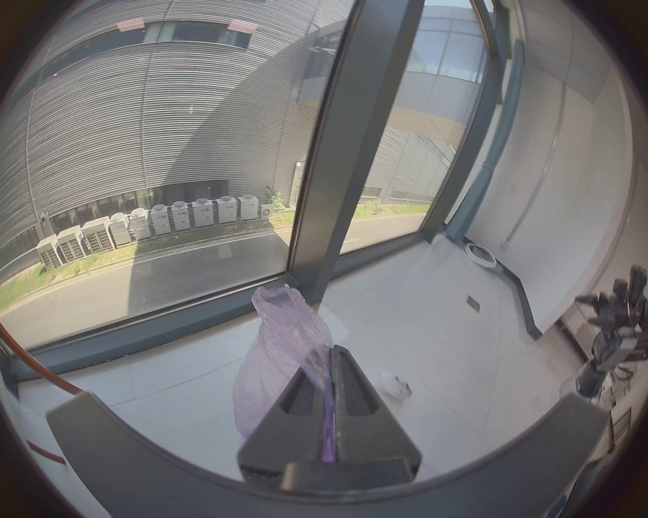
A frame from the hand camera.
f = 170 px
Question: Please report the distance between the lens and the surface at 184,278. (in inches) Just the number.
Answer: 16.6

Question: Please report the distance between the lens and the surface at 439,155. (in inches) Just the number.
Answer: 38.2

Question: Please report the distance between the lens and the surface at 279,212. (in inches) Just the number.
Answer: 19.9

Question: Please report the distance between the lens and the surface at 468,249. (in inches) Just the number.
Answer: 67.0

Question: Please report the distance between the lens and the surface at 446,224. (in inches) Just the number.
Answer: 83.4

Question: Please report the distance between the lens and the surface at 341,316. (in inches) Just the number.
Answer: 25.7

